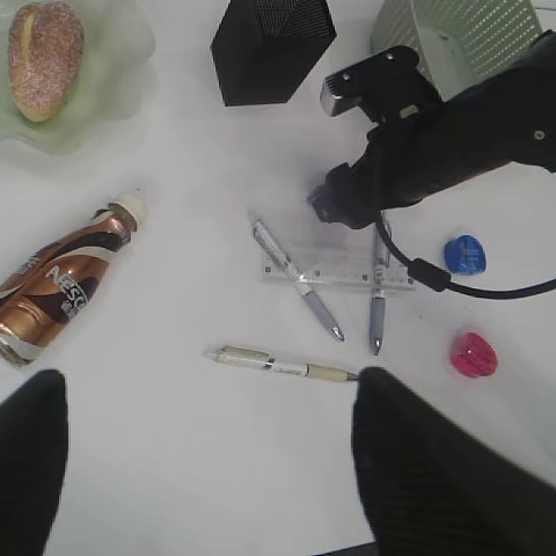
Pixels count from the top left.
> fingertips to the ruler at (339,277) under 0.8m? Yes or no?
Yes.
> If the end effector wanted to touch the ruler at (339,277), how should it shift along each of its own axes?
Right 0.128m / down 0.141m / forward 0.405m.
